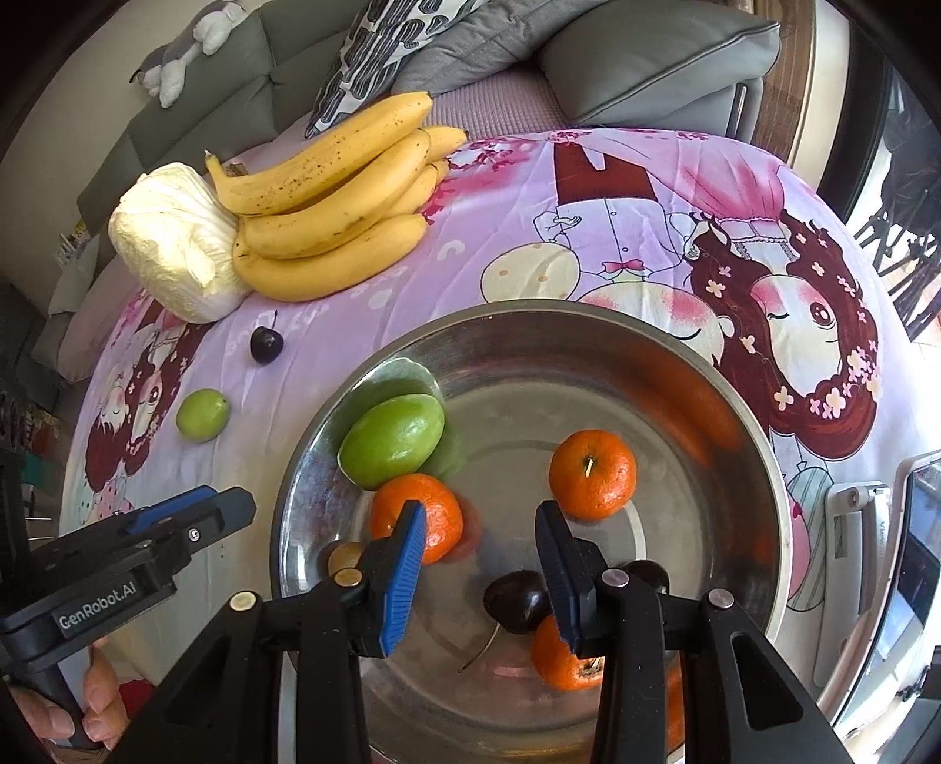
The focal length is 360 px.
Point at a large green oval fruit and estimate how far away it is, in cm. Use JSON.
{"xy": [390, 441], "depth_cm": 16.0}
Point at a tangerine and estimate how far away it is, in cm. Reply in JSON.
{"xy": [593, 471], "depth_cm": 13.4}
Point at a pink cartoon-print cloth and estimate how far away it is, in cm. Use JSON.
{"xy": [691, 234], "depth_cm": 19.7}
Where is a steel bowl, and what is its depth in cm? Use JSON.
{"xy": [527, 372], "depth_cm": 18.4}
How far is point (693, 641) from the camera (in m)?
0.06
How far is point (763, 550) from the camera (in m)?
0.11
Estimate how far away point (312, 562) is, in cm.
16.1
